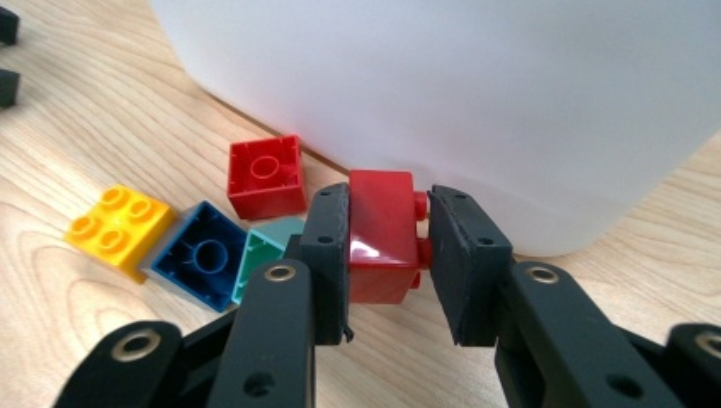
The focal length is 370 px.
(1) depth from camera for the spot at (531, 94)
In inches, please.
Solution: 3.6 inches or so.
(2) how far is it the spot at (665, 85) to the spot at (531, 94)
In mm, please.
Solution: Estimated: 26 millimetres.
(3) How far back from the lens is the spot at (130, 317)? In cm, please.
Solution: Estimated at 15.0 centimetres.
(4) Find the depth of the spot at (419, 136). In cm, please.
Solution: Close to 12.7 centimetres.
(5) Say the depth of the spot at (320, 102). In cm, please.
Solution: The camera is 14.8 centimetres from the spot at (320, 102).
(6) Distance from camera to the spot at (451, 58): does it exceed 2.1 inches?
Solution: Yes
